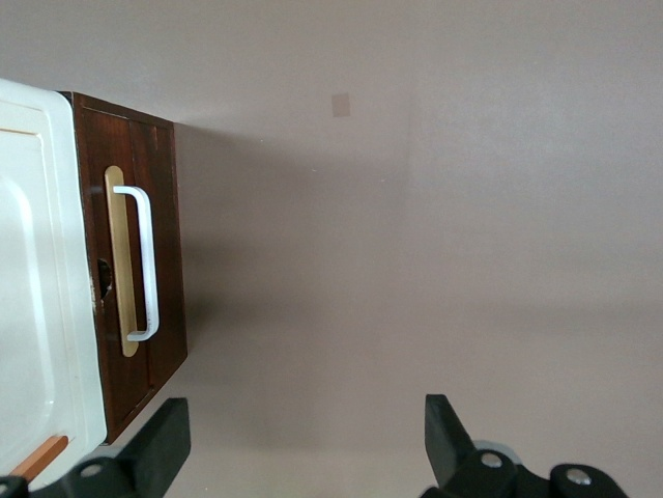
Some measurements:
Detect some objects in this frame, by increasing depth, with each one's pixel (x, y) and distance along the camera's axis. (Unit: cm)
- orange wooden stick: [50, 449]; 32.5 cm
- white plastic tray: [50, 381]; 33.2 cm
- dark brown wooden cabinet: [141, 144]; 46.7 cm

